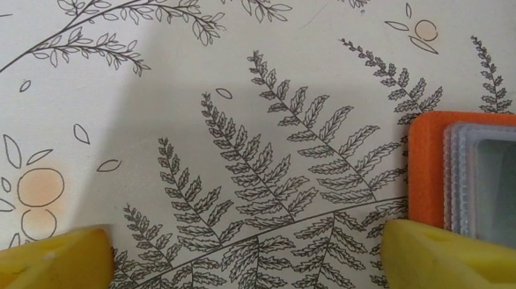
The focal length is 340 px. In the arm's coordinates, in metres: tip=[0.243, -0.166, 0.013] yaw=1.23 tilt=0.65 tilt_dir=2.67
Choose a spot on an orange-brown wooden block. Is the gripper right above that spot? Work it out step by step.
Orange-brown wooden block: pixel (426, 129)
Going straight down, the gripper lands at: (242, 238)
Error right in the image: about 0.051 m
Error up in the image: about 0.030 m
Image right, in the arm's axes = (cos(yaw), sin(yaw)) = (cos(1.23), sin(1.23)) = (0.334, 0.942)
Image up, in the arm's axes = (-sin(yaw), cos(yaw)) = (-0.942, 0.334)
Move = error right * image right + error up * image up = 0.051 * (0.334, 0.942) + 0.030 * (-0.942, 0.334) = (-0.011, 0.058) m
Target = tip + move = (0.243, -0.166) + (-0.011, 0.058) = (0.232, -0.108) m
Distance to move = sqrt((-0.011)^2 + 0.058^2) = 0.059 m
Lined up (within 0.02 m)? 0.059 >= 0.02, so no
